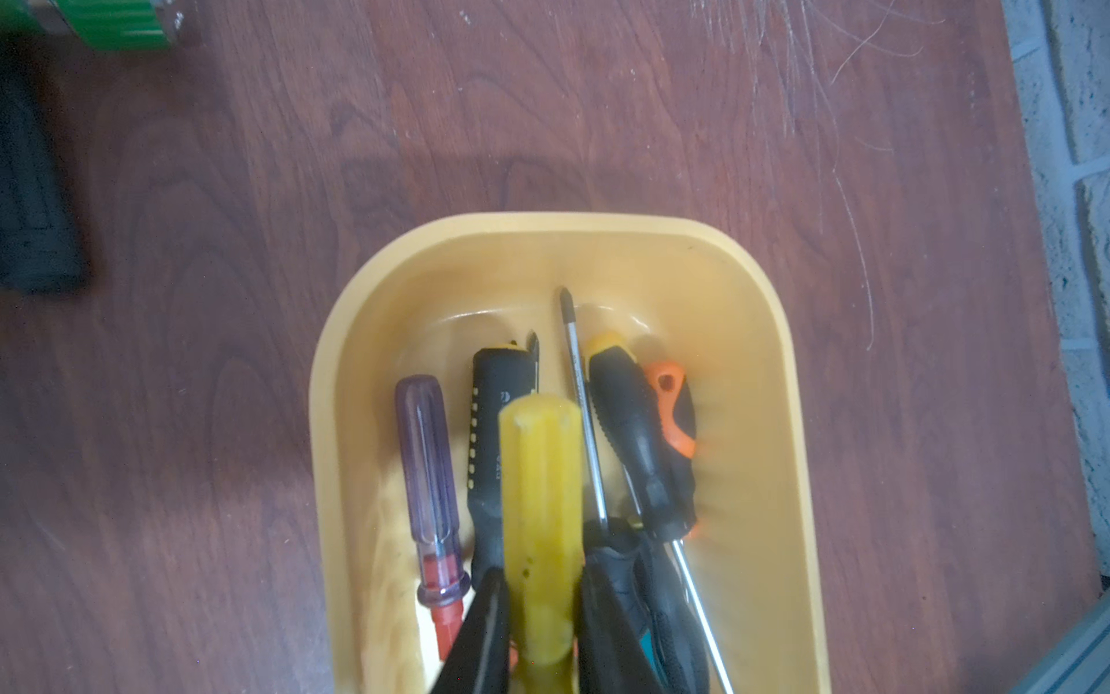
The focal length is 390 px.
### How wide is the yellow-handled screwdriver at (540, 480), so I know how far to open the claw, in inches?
0.6 inches

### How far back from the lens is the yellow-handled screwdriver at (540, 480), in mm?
66 millimetres

